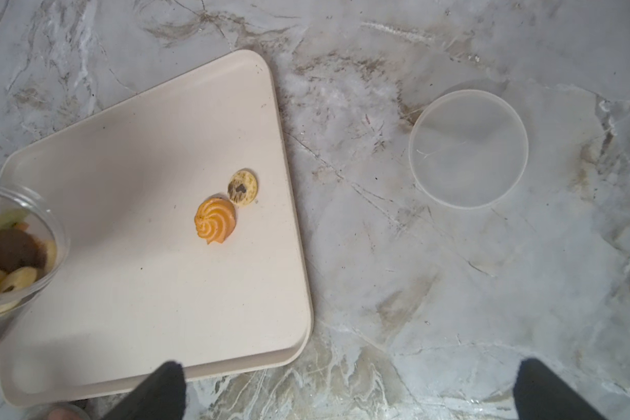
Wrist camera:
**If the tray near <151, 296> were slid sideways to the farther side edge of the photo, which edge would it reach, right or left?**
right

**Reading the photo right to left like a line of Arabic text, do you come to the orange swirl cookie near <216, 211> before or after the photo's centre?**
after

